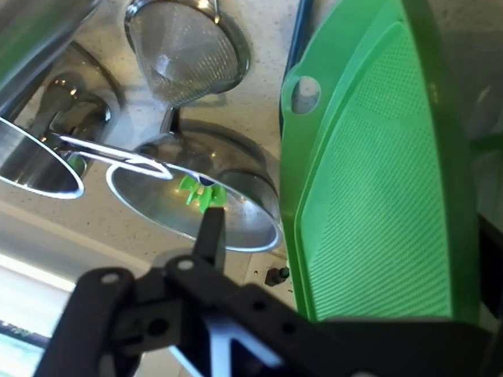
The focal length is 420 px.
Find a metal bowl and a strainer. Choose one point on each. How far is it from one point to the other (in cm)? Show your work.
Metal bowl: at (201, 150), depth: about 40.0 cm
Strainer: at (186, 40), depth: about 29.1 cm
Gap in the image plane: about 7.0 cm
Depth gap = 40.0 - 29.1 = 10.9 cm
Total distance = sqrt(gap in the image plane^2 + depth gap^2) = sqrt(7.0^2 + 10.9^2) = 13.0 cm
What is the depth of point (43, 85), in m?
0.360
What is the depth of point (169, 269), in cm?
11.3
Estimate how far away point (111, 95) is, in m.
0.409
